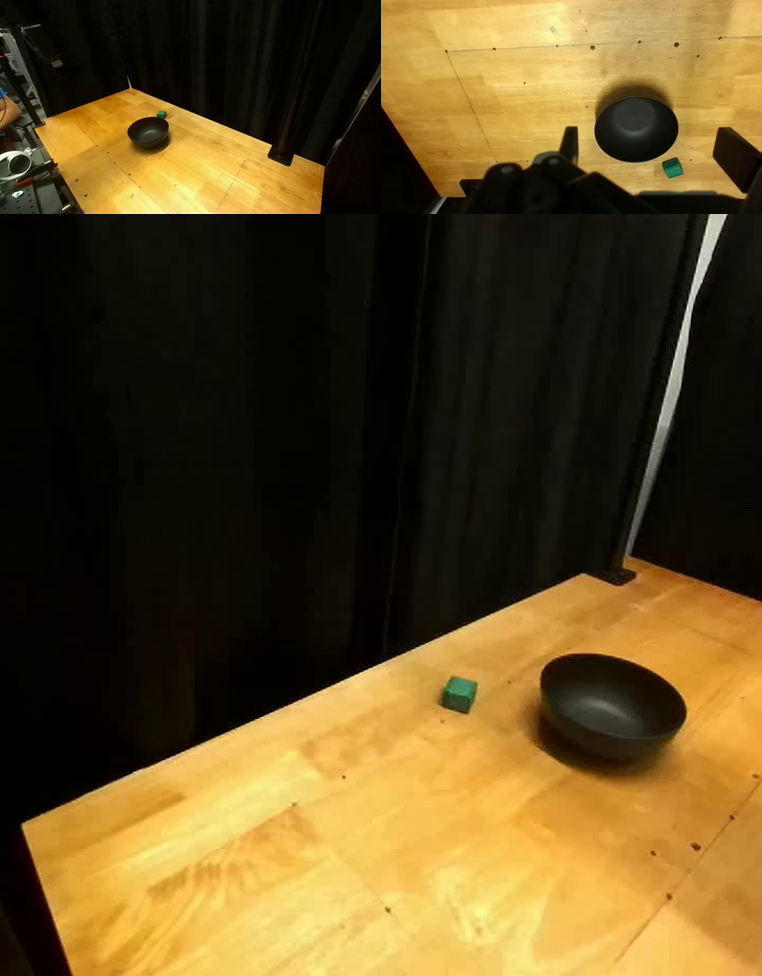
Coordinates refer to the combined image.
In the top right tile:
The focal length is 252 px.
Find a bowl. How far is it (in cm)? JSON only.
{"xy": [636, 130], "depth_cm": 61.8}
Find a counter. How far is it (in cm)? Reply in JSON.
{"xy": [536, 109], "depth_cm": 59.7}
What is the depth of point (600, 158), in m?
0.686
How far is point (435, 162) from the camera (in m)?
0.719
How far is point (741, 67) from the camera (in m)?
0.514
